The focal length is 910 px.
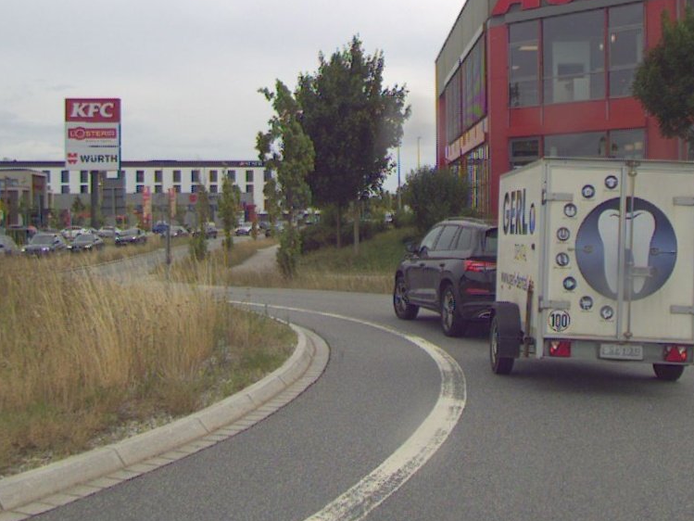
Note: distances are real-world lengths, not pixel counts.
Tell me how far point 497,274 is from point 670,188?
2.88m

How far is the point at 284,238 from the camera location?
93.6 feet

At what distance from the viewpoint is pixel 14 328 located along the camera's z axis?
29.8 ft

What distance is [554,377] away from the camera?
8.11 meters

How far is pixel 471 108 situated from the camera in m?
41.8

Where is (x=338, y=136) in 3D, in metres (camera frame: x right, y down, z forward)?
(-0.32, -4.38, 33.34)

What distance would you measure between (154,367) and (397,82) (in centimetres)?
2856

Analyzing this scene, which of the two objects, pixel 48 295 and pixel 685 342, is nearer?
pixel 685 342

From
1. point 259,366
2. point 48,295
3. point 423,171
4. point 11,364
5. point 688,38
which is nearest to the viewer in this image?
point 11,364

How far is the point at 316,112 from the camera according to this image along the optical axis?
112 ft

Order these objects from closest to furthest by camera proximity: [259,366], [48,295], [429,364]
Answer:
[259,366], [429,364], [48,295]

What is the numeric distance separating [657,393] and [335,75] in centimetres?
2849

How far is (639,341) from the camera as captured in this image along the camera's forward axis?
26.3 ft

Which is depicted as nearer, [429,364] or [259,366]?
[259,366]

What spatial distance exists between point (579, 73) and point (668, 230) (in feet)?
99.7

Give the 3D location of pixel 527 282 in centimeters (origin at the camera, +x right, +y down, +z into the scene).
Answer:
(161, 18, 826)

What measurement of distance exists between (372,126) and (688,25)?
11.7 meters

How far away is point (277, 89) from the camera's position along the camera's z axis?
28226 millimetres

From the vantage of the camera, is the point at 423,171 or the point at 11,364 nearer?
the point at 11,364

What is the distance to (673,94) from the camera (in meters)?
26.4

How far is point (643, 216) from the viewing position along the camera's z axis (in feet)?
26.3

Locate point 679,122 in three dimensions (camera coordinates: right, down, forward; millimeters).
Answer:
(9741, -3903, 26955)

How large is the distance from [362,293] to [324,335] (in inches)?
334
